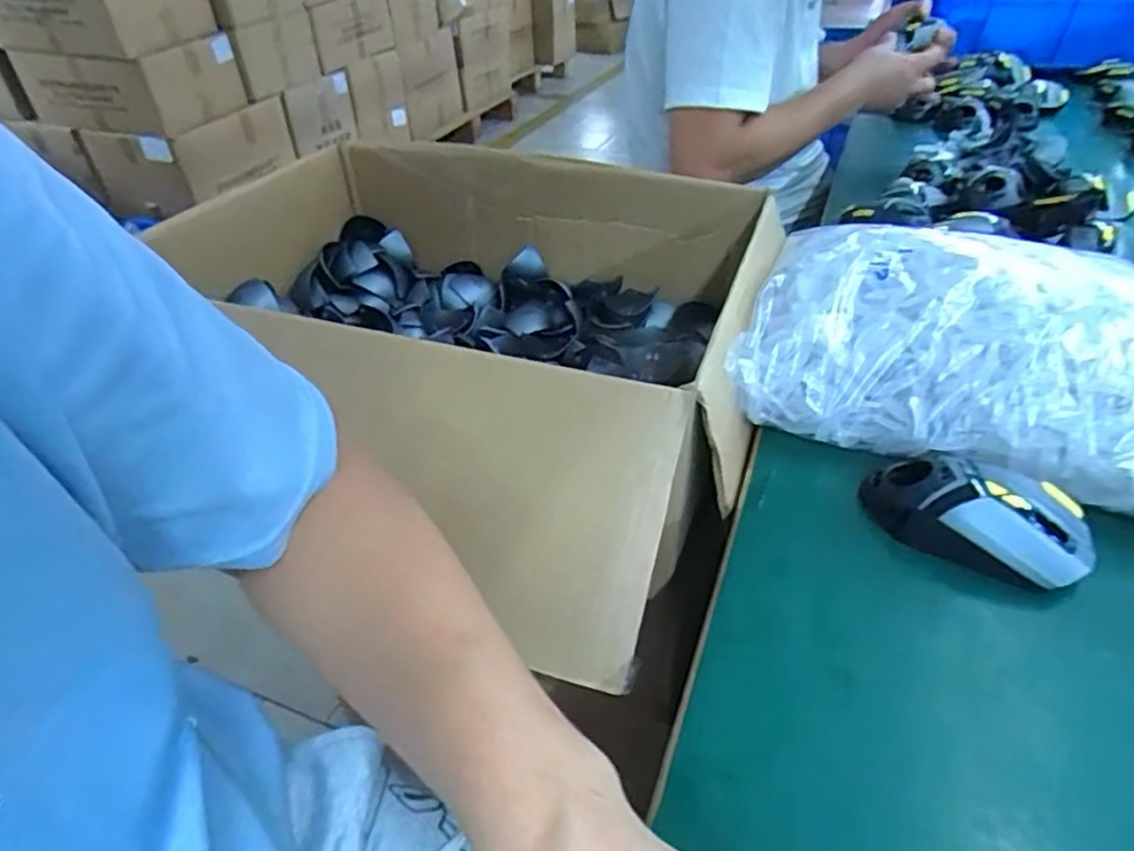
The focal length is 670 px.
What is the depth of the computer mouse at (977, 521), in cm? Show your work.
Edges: (861, 483), (1097, 560)
Actual span ≈ 14.8 cm
Span in pixels = √((1097 - 861)² + (560 - 483)²) = 248 px
Distance = focal length × actual span / span in pixels = 670 × 14.8 / 248 = 40.0 cm
